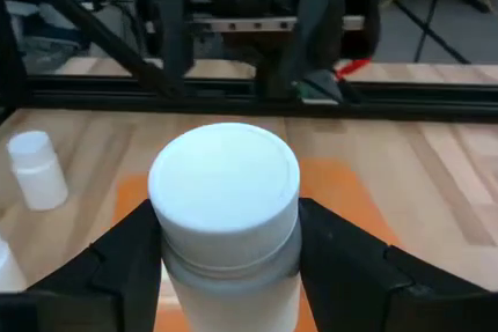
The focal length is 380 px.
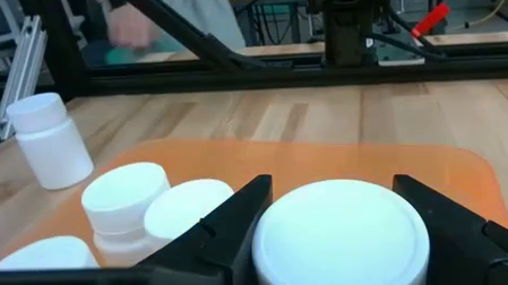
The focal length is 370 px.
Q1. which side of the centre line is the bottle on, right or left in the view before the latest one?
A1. Left

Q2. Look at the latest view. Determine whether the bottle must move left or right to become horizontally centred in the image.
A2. Right

